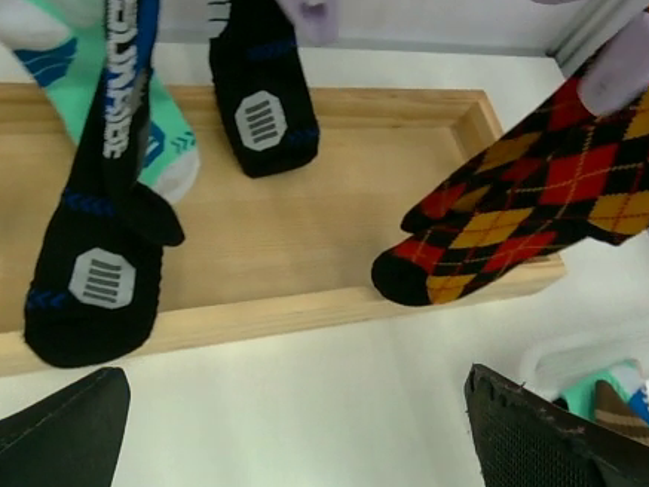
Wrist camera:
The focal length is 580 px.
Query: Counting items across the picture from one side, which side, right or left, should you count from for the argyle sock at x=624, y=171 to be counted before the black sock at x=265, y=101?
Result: Right
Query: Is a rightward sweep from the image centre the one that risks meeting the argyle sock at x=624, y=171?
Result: Yes
